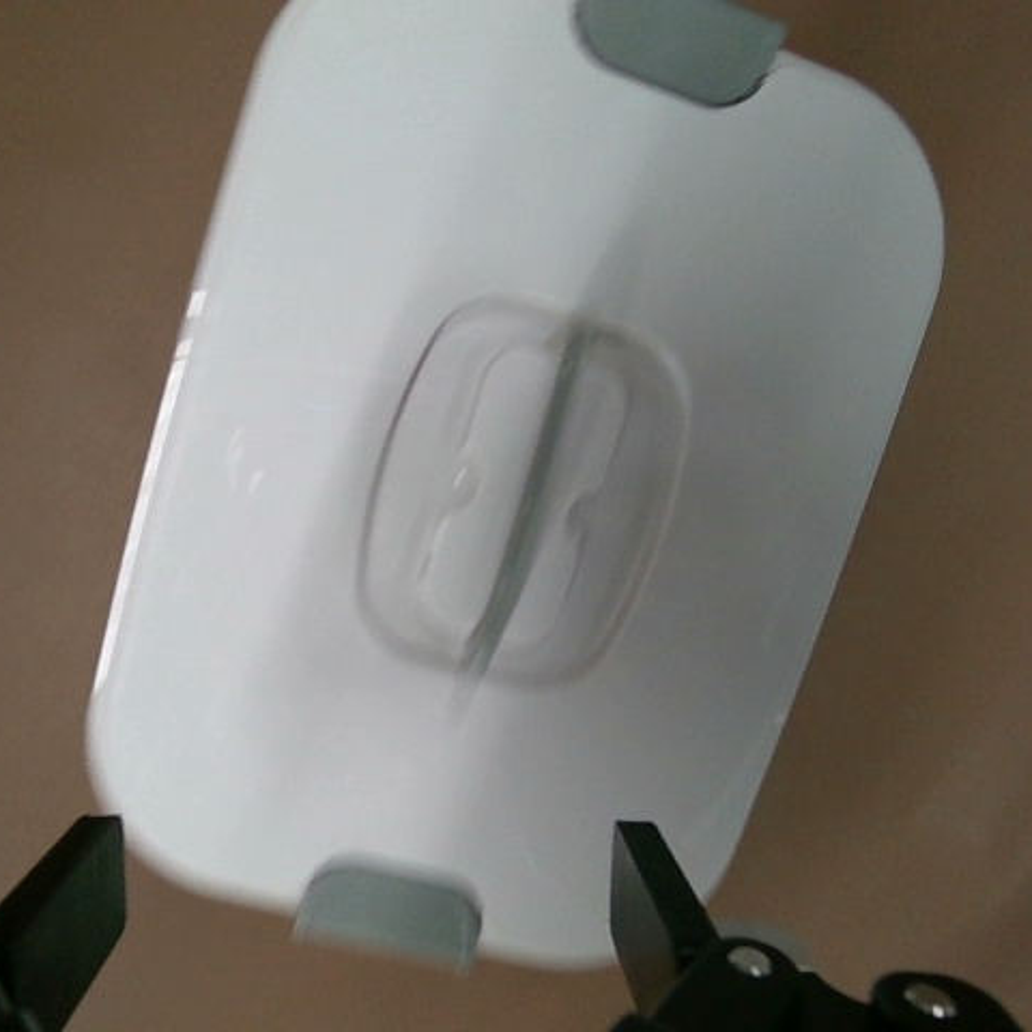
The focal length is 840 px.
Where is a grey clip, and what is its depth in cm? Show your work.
Location: (392, 914)
Endpoints: (304, 896), (479, 928)
Size in pixels = sqrt((479 - 304)**2 + (928 - 896)**2) = 178 px
Physical size ~ 6.5 cm
Depth = focal length * physical size / size in pixels = 840 * 6.5 / 178 = 30.7 cm
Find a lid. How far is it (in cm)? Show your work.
Location: (291, 495)
Endpoints: (171, 371), (841, 563)
Size in pixels = sqrt((841 - 171)**2 + (563 - 371)**2) = 697 px
Physical size ~ 23.6 cm
Depth = focal length * physical size / size in pixels = 840 * 23.6 / 697 = 28.4 cm
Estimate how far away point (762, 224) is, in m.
0.27
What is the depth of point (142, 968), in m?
0.44
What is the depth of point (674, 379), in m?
0.28
